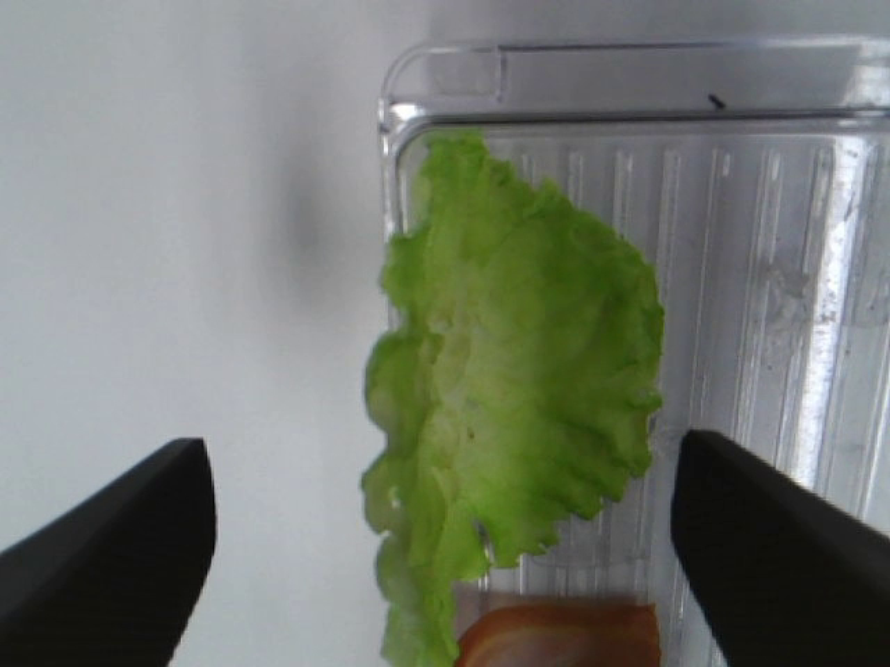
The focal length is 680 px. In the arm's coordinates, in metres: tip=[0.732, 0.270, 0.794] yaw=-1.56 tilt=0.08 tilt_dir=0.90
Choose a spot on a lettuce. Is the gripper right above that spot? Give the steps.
Lettuce: pixel (511, 395)
Spot straight below the gripper: (449, 389)
Offset right in the picture ≈ 0.015 m
Offset up in the picture ≈ -0.006 m
Picture right, in the arm's axes = (cos(yaw), sin(yaw)) = (cos(-1.56), sin(-1.56)) = (0.011, -1.000)
Picture up, in the arm's axes = (-sin(yaw), cos(yaw)) = (1.000, 0.011)
Move = offset right · picture right + offset up · picture up = 0.015 · (0.011, -1.000) + (-0.006) · (1.000, 0.011) = (-0.006, -0.015) m
Target = tip + move = (0.732, 0.270) + (-0.006, -0.015) = (0.726, 0.255) m
Length of the move = √((-0.006)² + (-0.015)²) = 0.016 m
Lined up (within 0.02 m)? 0.016 < 0.02, so yes
